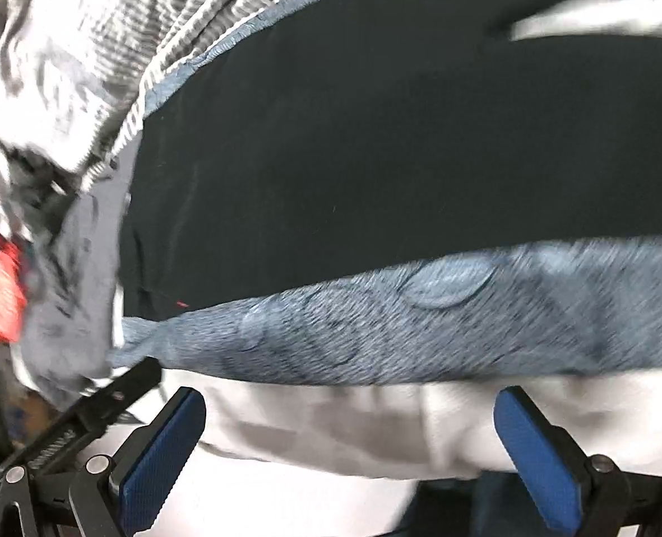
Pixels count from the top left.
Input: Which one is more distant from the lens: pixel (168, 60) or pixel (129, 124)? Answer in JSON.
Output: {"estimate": "pixel (129, 124)"}
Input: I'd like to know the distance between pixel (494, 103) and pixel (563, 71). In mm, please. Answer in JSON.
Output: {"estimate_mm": 40}
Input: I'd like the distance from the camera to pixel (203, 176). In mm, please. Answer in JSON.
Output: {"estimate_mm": 263}
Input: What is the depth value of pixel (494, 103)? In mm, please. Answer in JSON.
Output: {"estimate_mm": 133}
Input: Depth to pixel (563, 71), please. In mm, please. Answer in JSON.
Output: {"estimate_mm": 112}
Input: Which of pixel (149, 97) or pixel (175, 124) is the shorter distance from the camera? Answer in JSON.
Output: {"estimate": "pixel (175, 124)"}
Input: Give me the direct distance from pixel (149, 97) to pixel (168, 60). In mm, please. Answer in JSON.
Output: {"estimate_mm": 57}
